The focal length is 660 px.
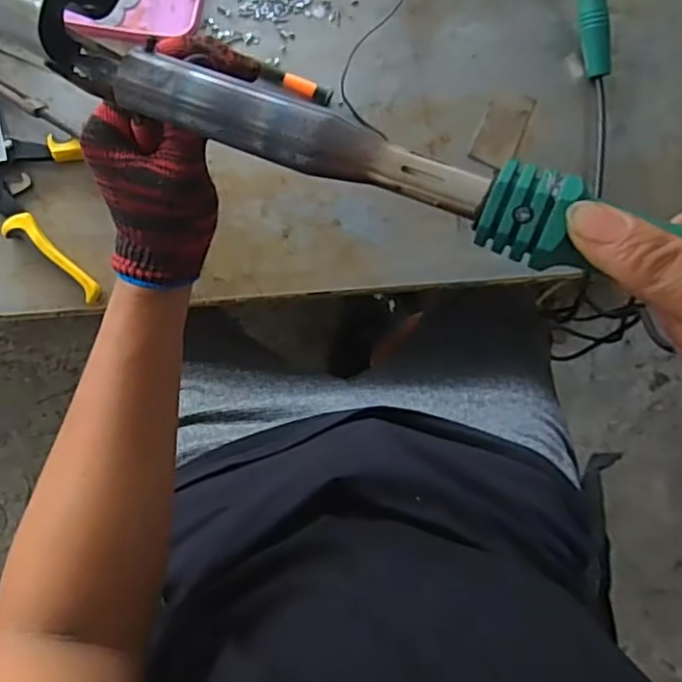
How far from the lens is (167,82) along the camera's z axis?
225 millimetres

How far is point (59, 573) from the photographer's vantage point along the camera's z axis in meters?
0.35

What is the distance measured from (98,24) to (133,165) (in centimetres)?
35.5

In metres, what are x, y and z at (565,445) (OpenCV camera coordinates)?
(0.191, 0.084, 0.668)

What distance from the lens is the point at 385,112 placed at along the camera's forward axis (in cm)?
62.9

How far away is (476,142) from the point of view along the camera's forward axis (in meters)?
0.65

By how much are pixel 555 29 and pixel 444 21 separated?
0.11m

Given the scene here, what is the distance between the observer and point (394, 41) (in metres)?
0.63

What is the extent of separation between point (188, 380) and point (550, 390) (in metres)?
0.35

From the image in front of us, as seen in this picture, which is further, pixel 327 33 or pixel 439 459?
pixel 327 33

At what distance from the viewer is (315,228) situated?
60.2cm

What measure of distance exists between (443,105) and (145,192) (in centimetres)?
40.1

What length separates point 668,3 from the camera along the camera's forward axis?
0.68 m

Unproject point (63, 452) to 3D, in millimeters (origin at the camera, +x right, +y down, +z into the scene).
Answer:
(-163, 64, 374)

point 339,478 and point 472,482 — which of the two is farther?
point 472,482

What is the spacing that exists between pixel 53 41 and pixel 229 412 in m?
0.40

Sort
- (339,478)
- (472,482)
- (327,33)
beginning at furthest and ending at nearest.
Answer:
(327,33) → (472,482) → (339,478)

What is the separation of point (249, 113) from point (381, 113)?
0.44m

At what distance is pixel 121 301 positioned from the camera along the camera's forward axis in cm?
37.4

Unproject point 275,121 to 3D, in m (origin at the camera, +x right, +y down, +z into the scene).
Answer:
(-0.023, -0.076, 0.219)

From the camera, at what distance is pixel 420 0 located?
0.65 metres

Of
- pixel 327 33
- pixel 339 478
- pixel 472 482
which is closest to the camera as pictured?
pixel 339 478
